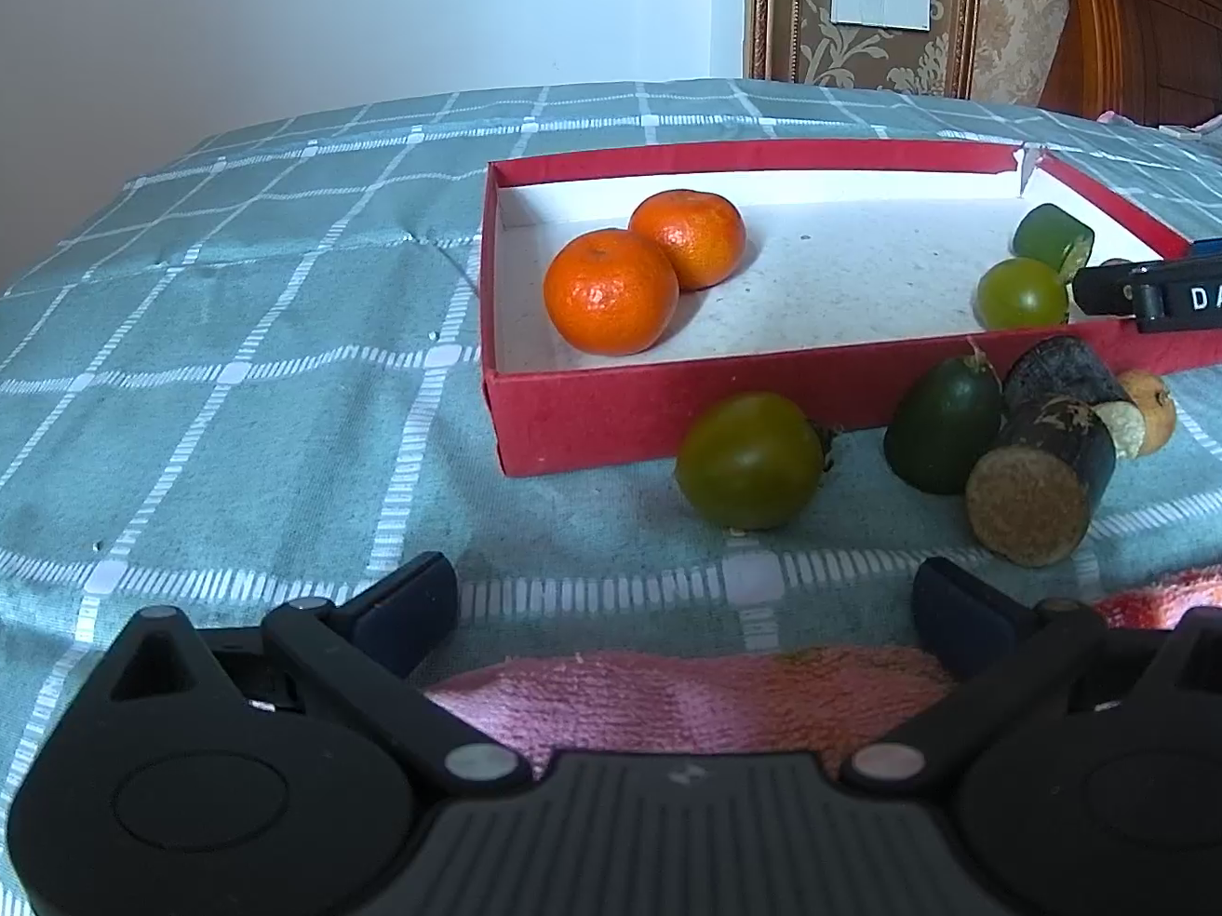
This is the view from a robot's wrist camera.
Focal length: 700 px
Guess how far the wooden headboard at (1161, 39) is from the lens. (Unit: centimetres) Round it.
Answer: Approx. 100 cm.
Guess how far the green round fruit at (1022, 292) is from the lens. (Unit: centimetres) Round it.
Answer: Approx. 23 cm.
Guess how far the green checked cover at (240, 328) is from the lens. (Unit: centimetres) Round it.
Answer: Approx. 25 cm.
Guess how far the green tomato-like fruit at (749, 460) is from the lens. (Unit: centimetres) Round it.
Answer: Approx. 16 cm.
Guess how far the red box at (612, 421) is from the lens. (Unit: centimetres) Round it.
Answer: Approx. 18 cm.
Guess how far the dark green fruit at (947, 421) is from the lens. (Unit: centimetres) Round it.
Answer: Approx. 17 cm.
